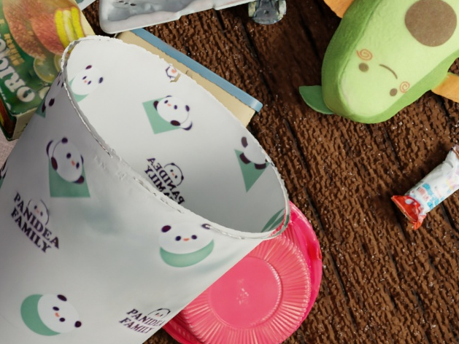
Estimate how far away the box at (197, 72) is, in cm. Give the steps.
Edge pixels: (130, 30), (254, 115)
True span ≈ 16.0 cm
Apparent span = √((254 − 130)² + (115 − 30)²) = 150 px
Focal length ≈ 670 px
Distance = focal length × true span ÷ apparent span = 670 × 16.0 ÷ 150 = 71.5 cm
